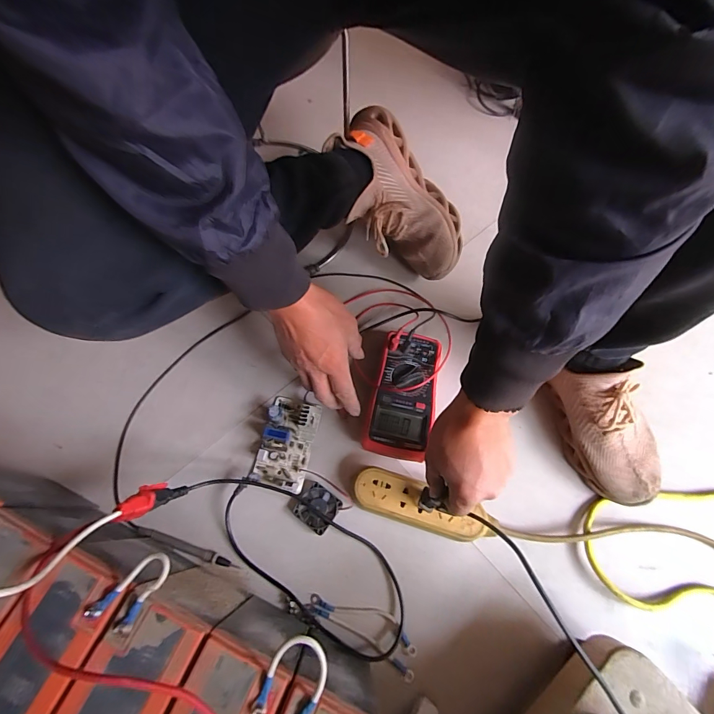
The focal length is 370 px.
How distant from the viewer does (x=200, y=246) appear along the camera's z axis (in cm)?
28.4

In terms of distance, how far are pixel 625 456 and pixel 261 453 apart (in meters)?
0.473

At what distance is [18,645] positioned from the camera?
298mm

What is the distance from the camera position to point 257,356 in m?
0.585

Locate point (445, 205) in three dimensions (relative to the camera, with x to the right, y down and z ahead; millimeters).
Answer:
(137, -234, 579)

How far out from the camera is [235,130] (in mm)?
256

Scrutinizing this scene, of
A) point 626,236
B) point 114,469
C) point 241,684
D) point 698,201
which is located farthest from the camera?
point 114,469

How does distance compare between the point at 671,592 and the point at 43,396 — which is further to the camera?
the point at 43,396

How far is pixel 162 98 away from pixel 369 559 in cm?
49.5

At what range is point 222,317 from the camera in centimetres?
60.8

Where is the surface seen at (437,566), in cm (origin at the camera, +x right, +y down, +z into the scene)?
(10.2, 26.5, 47.4)

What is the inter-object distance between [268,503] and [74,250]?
36.0 centimetres

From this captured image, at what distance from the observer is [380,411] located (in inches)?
19.80

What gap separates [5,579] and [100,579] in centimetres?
7.6

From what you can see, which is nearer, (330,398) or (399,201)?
(330,398)

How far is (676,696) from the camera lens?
0.355m

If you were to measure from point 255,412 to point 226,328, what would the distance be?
150 millimetres

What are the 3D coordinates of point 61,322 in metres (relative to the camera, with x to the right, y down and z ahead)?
(-0.240, -0.028, 0.304)

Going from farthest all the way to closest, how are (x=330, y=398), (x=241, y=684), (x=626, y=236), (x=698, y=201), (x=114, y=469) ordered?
(x=114, y=469)
(x=330, y=398)
(x=241, y=684)
(x=626, y=236)
(x=698, y=201)

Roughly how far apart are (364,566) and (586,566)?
0.928 feet

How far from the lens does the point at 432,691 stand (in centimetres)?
41.8

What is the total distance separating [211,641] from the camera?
301mm
